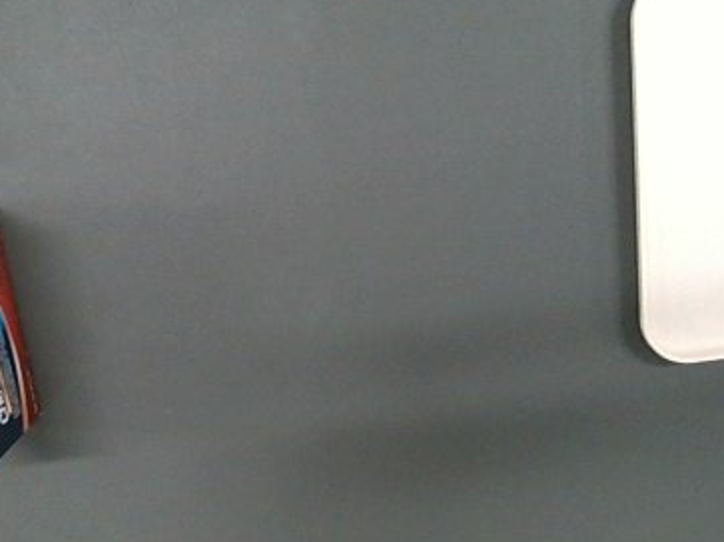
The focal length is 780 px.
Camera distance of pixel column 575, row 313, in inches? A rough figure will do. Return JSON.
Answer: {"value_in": 22}
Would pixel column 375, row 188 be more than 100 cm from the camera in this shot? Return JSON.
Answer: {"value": false}
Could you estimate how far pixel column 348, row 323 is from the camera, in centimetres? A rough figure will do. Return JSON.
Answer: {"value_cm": 53}
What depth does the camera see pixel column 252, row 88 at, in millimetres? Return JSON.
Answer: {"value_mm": 488}
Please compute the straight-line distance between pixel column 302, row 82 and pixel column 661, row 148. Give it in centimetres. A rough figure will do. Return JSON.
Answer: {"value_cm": 24}
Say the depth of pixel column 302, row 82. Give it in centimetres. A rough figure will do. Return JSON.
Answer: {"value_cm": 49}
